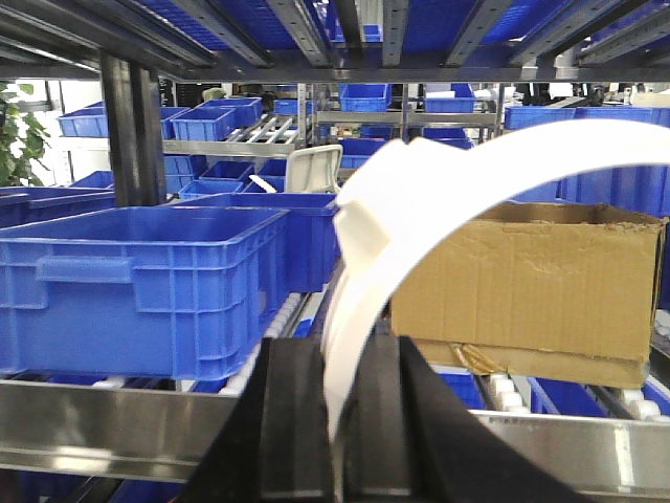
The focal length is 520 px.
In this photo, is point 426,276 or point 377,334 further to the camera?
point 426,276

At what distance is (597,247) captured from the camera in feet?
1.89

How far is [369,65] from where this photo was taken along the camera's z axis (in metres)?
1.11

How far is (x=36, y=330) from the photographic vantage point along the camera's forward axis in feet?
2.00

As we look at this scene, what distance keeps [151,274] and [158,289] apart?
20mm

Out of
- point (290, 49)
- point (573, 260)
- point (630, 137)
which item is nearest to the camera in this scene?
point (630, 137)

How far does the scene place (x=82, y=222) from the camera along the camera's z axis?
0.88m

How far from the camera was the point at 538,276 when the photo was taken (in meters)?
0.59

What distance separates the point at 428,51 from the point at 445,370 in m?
0.66

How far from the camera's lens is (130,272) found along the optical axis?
0.58m

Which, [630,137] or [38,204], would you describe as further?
[38,204]

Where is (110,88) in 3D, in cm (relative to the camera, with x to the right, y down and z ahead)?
(-43.3, -28.6, 101.5)

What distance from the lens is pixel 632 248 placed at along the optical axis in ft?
1.86

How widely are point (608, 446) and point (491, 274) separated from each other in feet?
0.68

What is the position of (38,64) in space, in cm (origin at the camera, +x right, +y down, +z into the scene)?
(-84.9, -49.3, 150.2)

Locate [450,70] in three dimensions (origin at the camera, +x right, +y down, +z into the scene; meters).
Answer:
(0.246, -0.341, 1.072)

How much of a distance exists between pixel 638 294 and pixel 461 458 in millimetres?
597

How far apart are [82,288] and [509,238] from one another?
19.31 inches

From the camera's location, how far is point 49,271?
1.884 feet

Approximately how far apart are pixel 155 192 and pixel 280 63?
15.33 inches

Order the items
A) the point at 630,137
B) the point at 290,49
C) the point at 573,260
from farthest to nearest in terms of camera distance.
the point at 290,49, the point at 573,260, the point at 630,137

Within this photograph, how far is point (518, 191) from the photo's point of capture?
9.7 cm

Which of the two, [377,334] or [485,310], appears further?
[485,310]
